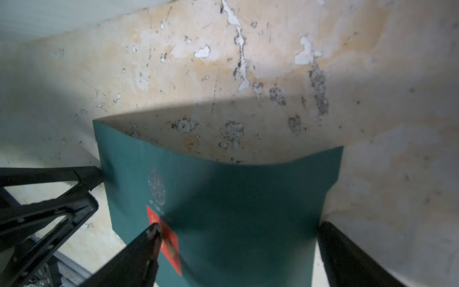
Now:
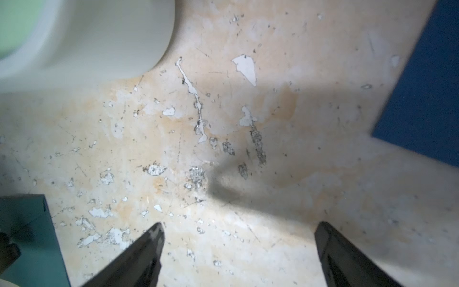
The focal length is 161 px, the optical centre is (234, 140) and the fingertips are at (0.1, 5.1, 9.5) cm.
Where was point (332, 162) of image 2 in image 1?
[429, 110]
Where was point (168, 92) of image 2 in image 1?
[202, 26]
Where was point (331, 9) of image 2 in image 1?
out of view
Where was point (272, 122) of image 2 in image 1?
[344, 57]
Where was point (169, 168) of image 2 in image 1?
[201, 124]
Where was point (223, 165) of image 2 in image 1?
[269, 119]
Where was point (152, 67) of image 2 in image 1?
out of view
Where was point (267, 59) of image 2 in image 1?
out of view
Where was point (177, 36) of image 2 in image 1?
out of view
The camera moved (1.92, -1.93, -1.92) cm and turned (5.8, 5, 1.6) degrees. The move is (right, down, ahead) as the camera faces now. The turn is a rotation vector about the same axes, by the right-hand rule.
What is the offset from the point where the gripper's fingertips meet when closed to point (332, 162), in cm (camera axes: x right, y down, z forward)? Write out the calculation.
Same point in image 1: (429, 110)
Lens distortion: small
With the camera's turn undone = (429, 110) rotated by (-5.8, -5, -1.6) degrees = (395, 124)
Parallax in x = 395 - 332 = 63 px
Pixels from centre = 395 - 234 = 161 px
Depth = (focal length * move right - pixels from centre * move ahead) / parallax = (161 * 1.92 - 161 * (-1.92)) / 63 = (309.12 - (-309.12)) / 63 = 618.24 / 63 = 9.8 cm
Right of the camera = (x - centre x) * depth / focal length = (332 - 234) * 9.8 / 161 = 6.0 cm
Down from the camera = (y - centre y) * depth / focal length = (162 - 140) * 9.8 / 161 = 1.3 cm
From the fingertips = (right, down, depth) - fingertips = (6.0, 1.3, 9.8) - (0.1, 5.1, 9.5) = (5.9, -3.8, 0.3) cm
Between the fingers? no
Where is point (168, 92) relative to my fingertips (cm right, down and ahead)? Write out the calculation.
Same point in image 1: (202, 26)
Lens distortion: small
With the camera's turn undone = (202, 26) rotated by (-5.8, -5, -1.6) degrees = (187, 48)
Parallax in y = 48 - 92 = -44 px
Pixels from centre = 48 - 140 = -92 px
Depth = (focal length * move down - pixels from centre * move ahead) / parallax = (161 * (-1.93) - (-92) * (-1.92)) / (-44) = (-310.73 - 176.64) / (-44) = -487.37 / (-44) = 11.1 cm
Right of the camera ~ -4.6 cm
Down from the camera ~ -3.1 cm
From the fingertips = (right, down, depth) - fingertips = (-4.6, -3.1, 11.1) - (0.1, 5.1, 9.5) = (-4.7, -8.2, 1.6) cm
Between the fingers? no
